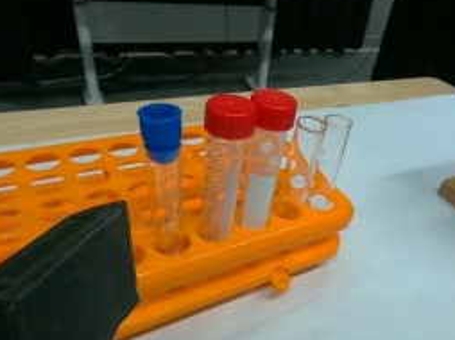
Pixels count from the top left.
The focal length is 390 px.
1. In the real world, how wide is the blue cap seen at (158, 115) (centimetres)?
Around 1.4 centimetres, I'd say.
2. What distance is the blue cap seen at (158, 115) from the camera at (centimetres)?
Close to 14.6 centimetres.
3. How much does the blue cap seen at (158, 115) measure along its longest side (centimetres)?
My estimate is 2.2 centimetres.
